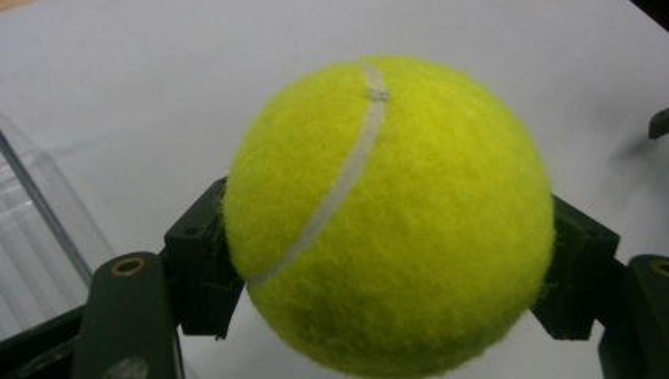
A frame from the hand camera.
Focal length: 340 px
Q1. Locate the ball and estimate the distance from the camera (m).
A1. x=387, y=220, 0.040 meters

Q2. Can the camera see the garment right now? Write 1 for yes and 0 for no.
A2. 0

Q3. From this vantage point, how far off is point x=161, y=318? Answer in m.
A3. 0.055

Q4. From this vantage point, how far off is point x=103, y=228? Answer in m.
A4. 0.194

